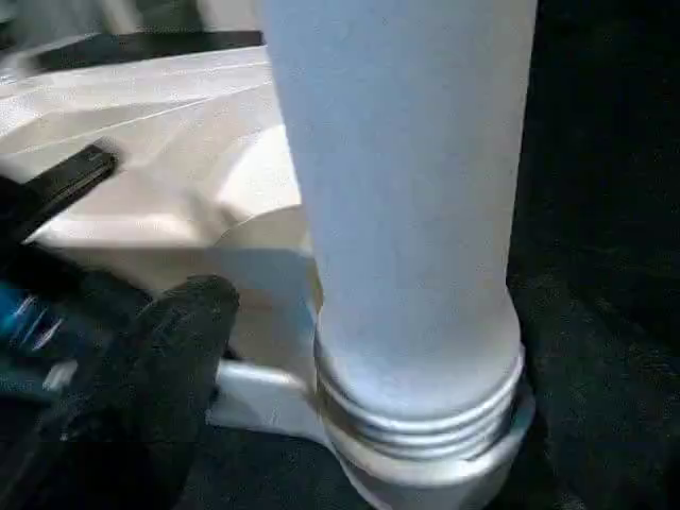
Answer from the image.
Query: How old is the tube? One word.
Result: Unknown; can't tell from a photo
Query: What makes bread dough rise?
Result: Gas produced by yeast
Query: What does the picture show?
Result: A smooth grey tube with a ridged lower end stands in a round fitting, with a pale molded piece behind it and a dark gripper finger at the left.
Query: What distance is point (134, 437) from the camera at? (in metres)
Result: 0.059m
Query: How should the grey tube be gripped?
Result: Firmly around its smooth shaft
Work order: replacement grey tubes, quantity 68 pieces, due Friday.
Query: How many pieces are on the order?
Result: 68 pieces
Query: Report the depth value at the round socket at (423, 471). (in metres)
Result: 0.076m
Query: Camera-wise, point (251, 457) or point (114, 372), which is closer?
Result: point (114, 372)
